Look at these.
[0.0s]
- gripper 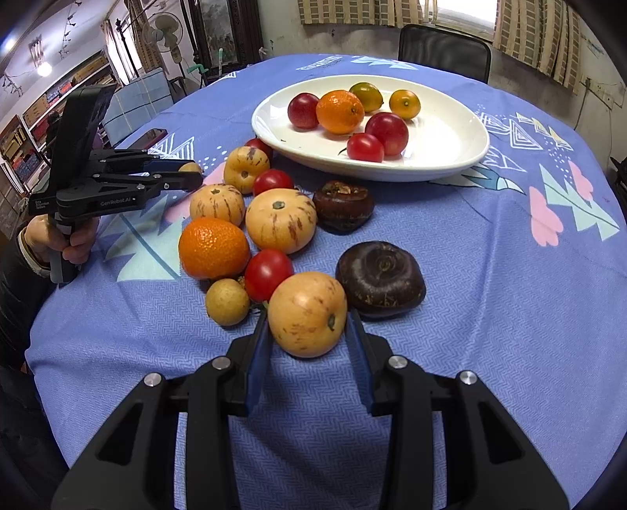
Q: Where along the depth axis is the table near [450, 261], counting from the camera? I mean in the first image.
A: Around 13.7 centimeters
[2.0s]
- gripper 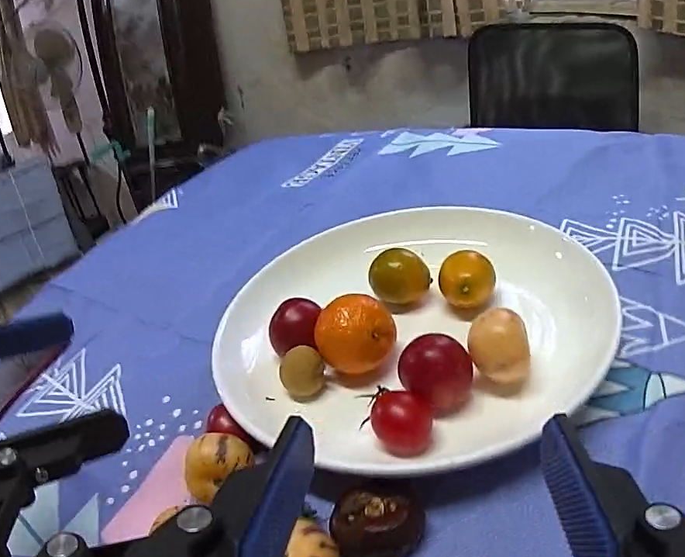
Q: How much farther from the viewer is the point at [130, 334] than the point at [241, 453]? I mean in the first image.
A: Around 3.9 centimeters
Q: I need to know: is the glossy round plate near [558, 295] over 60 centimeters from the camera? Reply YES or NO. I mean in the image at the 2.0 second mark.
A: NO
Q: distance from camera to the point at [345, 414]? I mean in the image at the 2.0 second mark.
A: Around 26.0 centimeters
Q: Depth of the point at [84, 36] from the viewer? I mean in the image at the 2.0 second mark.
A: Around 167.0 centimeters
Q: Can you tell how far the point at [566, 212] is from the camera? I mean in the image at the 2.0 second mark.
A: Around 40.9 centimeters
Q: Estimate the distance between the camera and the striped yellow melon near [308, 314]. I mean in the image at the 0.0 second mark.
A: Around 10.0 centimeters
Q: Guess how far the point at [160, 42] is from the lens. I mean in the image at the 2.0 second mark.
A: Around 151.8 centimeters
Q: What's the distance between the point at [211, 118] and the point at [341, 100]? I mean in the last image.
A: Around 48.8 centimeters
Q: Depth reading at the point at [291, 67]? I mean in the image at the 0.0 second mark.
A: Around 45.6 centimeters
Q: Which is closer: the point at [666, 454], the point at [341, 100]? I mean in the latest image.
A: The point at [666, 454]
